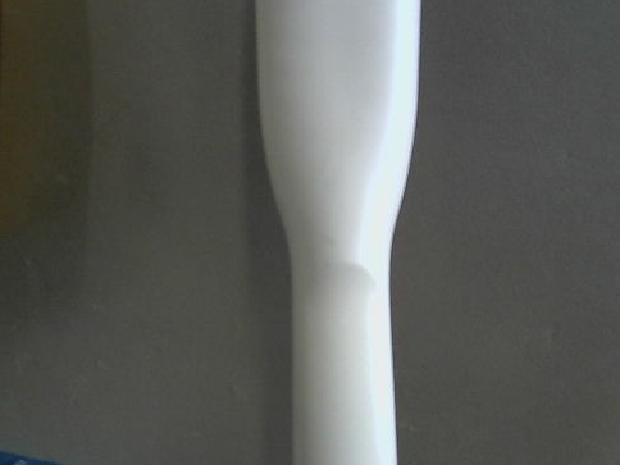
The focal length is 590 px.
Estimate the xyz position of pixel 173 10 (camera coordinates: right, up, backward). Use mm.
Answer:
(-57, 93, -244)

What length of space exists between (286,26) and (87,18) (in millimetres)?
158

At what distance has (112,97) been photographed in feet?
0.836

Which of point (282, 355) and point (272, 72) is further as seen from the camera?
point (282, 355)

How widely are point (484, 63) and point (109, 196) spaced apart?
0.551ft

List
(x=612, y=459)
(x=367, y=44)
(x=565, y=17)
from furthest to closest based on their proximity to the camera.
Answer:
(x=612, y=459) > (x=565, y=17) > (x=367, y=44)

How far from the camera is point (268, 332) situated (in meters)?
0.259

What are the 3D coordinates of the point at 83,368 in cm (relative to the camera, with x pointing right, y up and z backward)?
(-10.7, -6.4, -27.8)

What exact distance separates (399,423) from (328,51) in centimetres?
17.9

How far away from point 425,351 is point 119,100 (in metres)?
0.169

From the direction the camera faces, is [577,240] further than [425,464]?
No

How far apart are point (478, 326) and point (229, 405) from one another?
11.4 cm

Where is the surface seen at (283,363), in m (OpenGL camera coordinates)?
(-0.012, -0.057, -0.261)

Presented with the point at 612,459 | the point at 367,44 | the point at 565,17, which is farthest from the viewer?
the point at 612,459

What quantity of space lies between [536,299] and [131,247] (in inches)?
6.80

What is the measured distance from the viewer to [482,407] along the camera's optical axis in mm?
249

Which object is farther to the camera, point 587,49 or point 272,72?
point 587,49

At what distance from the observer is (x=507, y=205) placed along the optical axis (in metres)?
0.234

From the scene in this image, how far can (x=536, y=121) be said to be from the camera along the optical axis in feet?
0.747

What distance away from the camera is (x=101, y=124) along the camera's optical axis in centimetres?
25.8

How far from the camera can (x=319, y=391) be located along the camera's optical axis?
0.402ft

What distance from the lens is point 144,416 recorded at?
276 mm

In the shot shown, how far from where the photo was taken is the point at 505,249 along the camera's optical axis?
0.237 m
